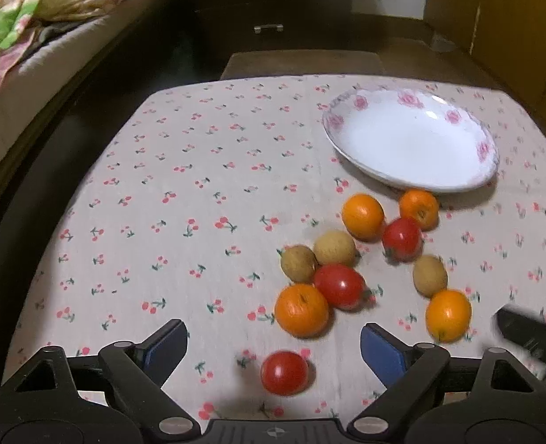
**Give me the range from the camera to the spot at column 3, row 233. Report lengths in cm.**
23.4 cm

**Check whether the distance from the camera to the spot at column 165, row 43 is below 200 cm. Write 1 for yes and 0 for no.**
1

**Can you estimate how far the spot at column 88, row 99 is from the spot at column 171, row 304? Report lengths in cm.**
36.4 cm

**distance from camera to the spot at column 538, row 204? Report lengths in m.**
0.271 m

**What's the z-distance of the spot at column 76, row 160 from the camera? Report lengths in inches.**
14.9 in

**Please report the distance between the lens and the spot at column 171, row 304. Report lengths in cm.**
23.2 cm

